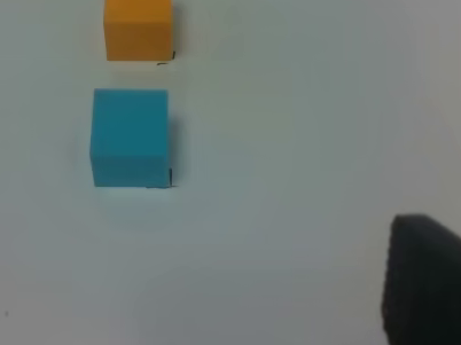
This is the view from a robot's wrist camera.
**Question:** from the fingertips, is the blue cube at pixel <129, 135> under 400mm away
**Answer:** Yes

